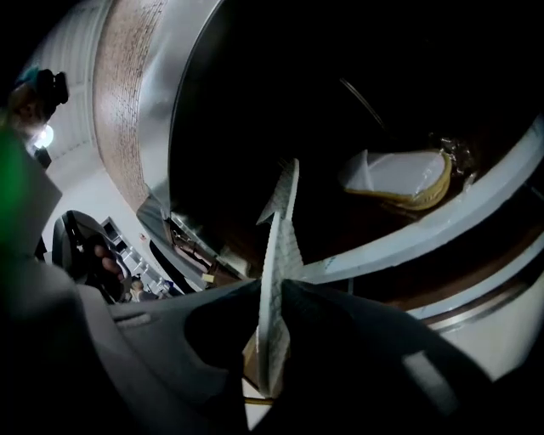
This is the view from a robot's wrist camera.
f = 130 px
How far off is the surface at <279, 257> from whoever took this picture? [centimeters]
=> 10.4 centimeters
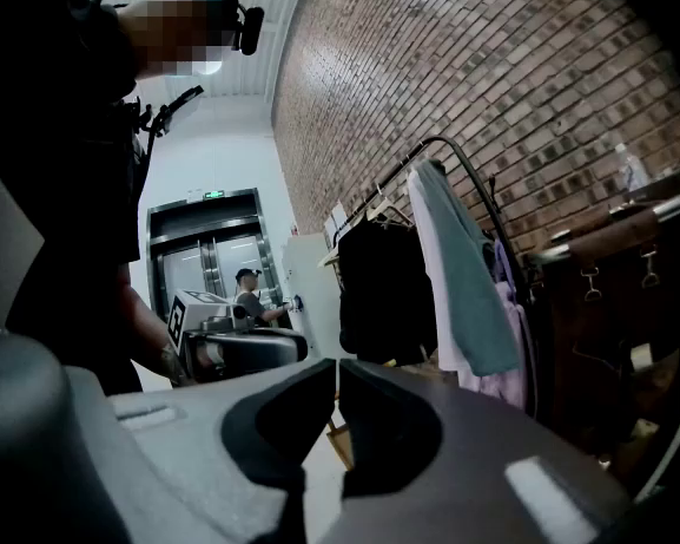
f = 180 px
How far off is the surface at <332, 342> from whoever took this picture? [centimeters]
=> 179.5 centimeters
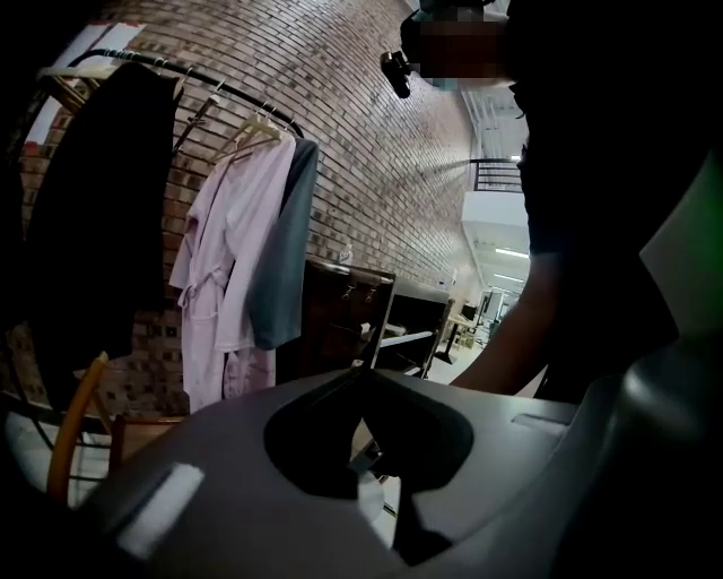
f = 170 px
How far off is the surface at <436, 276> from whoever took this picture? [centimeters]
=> 237.2 centimeters
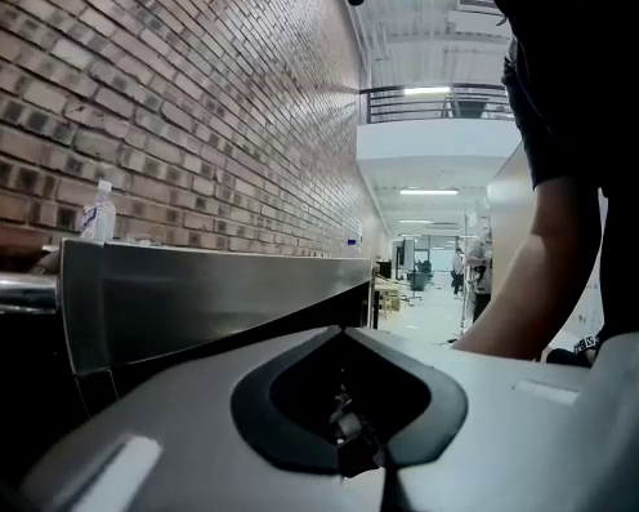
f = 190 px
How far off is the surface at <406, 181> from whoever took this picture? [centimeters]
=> 313.8 centimeters
